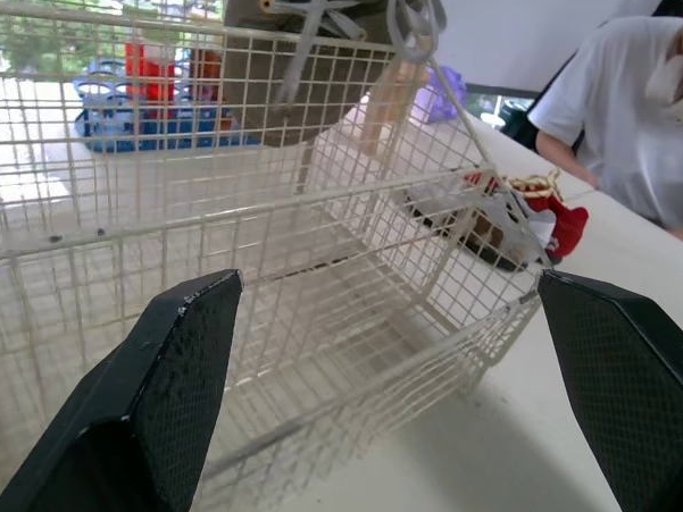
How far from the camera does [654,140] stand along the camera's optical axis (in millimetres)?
907

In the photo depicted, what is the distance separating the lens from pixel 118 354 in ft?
0.209

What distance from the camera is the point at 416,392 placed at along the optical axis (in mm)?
255

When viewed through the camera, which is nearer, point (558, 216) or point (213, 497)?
point (213, 497)

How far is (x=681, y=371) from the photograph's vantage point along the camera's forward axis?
0.196ft

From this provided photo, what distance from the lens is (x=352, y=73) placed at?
26.4cm

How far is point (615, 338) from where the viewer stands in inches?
2.83

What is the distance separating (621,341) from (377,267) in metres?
0.305

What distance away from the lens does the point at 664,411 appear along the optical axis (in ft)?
0.202

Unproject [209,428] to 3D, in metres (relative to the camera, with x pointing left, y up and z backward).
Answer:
(0.024, -0.032, -0.083)

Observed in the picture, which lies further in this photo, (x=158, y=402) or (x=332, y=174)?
(x=332, y=174)

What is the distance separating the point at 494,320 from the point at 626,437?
0.556ft

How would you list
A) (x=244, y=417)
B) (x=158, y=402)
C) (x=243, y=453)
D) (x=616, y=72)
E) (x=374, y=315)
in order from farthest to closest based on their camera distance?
(x=616, y=72)
(x=374, y=315)
(x=244, y=417)
(x=243, y=453)
(x=158, y=402)

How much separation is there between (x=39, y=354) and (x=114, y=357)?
0.694 feet

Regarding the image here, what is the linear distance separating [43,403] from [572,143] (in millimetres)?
1121

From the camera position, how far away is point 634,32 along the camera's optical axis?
2.883 feet

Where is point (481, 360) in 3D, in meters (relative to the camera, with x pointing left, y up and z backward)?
(-0.087, -0.065, -0.276)
